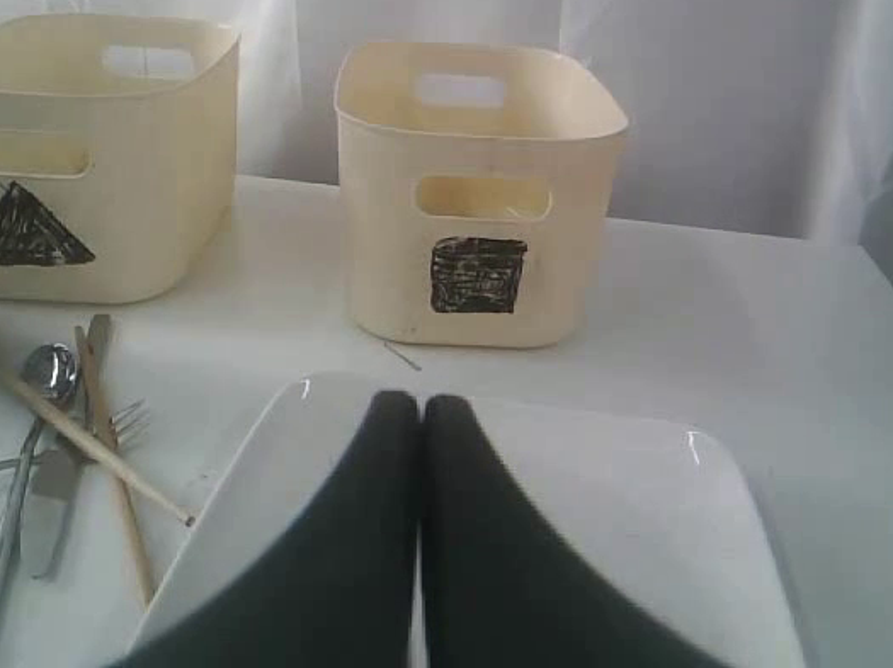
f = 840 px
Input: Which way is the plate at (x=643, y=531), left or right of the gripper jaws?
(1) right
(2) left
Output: (1)
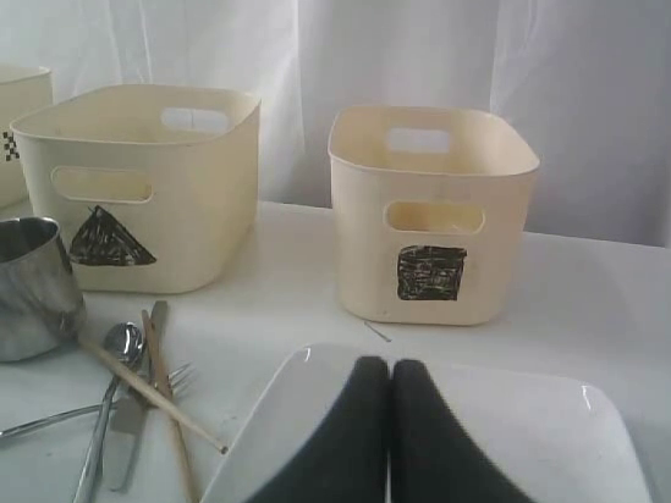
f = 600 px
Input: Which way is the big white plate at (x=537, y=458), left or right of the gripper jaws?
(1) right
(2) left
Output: (1)
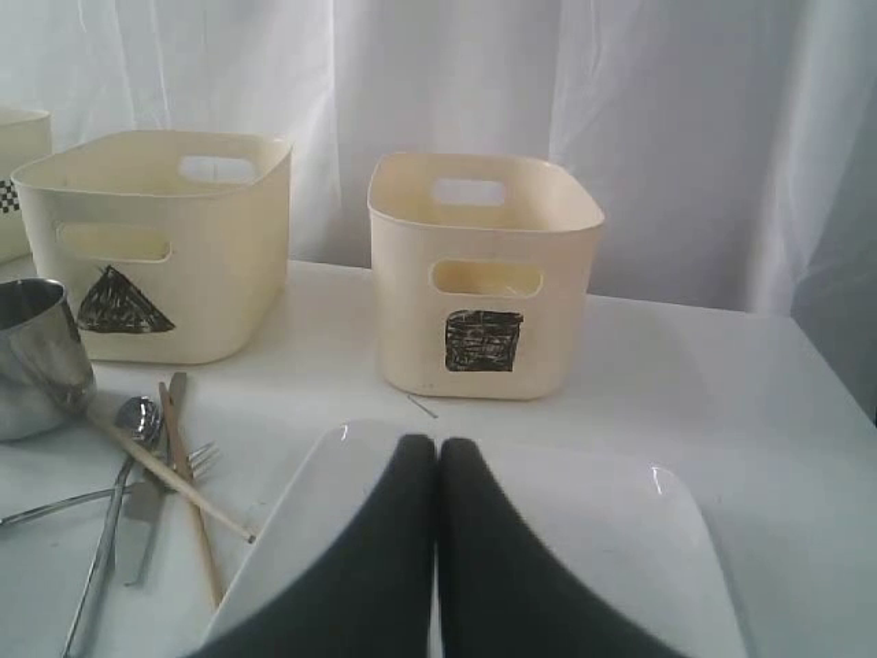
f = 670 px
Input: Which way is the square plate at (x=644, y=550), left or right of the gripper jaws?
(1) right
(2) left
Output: (1)
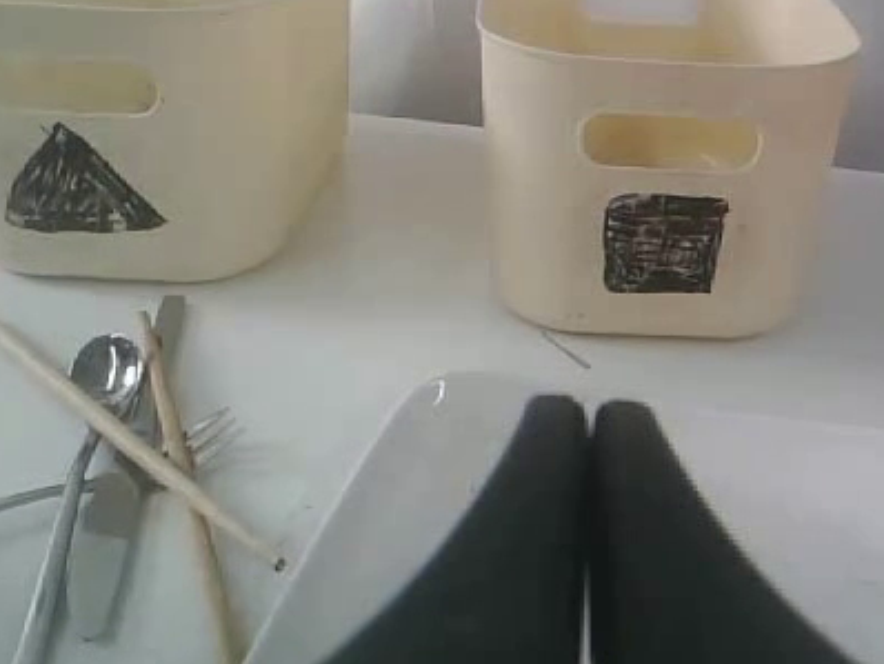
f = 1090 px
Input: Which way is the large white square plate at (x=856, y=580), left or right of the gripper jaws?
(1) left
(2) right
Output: (2)
